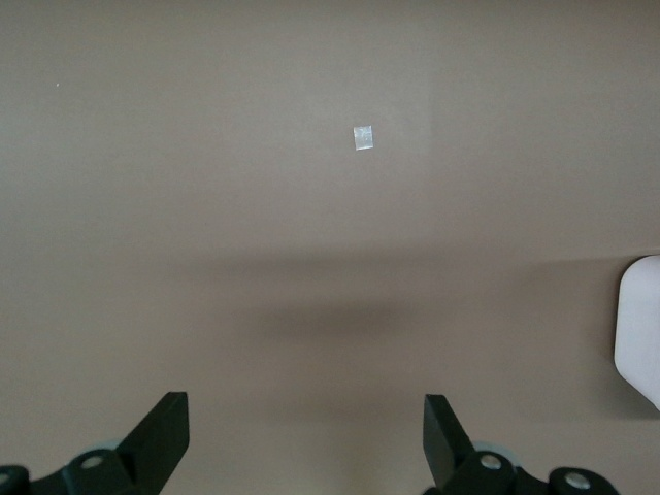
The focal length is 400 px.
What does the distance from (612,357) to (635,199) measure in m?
0.233

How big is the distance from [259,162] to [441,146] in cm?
24.8

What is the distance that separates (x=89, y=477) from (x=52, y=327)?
0.625 metres

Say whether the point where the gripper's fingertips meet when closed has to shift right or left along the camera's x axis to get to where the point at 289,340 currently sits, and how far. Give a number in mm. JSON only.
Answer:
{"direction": "left", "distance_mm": 55}

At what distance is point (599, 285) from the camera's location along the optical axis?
0.569 metres

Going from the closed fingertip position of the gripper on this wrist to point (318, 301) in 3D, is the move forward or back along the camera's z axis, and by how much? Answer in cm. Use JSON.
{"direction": "forward", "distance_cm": 41.8}

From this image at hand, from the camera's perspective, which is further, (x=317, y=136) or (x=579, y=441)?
(x=579, y=441)

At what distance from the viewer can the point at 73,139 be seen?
0.544 meters

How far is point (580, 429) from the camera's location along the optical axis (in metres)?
0.613

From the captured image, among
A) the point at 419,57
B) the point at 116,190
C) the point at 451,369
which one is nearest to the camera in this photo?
the point at 419,57

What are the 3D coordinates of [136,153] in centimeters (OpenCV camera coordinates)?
(-27.0, -13.6, 54.6)

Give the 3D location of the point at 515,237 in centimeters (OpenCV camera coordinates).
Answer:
(25.5, -2.0, 55.9)

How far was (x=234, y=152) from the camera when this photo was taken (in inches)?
21.38

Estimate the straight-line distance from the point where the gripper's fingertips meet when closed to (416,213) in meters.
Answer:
0.426

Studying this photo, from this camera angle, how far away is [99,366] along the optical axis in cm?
61.1

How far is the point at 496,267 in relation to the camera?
1.862 ft

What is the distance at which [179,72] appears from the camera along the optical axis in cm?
52.4

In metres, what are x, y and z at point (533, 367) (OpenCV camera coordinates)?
(0.301, 0.174, 0.596)

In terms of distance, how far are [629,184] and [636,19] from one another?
0.673ft

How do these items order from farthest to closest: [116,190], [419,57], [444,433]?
[116,190] → [419,57] → [444,433]

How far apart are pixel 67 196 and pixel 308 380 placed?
17.23 inches

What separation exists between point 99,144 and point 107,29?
0.148 m

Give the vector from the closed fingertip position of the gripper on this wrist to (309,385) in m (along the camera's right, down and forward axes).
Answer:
(-0.025, 0.141, 0.445)

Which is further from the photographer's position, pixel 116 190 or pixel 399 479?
pixel 399 479

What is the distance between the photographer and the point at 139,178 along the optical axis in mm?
553

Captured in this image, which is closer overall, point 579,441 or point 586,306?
point 586,306

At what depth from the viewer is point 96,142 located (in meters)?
0.545
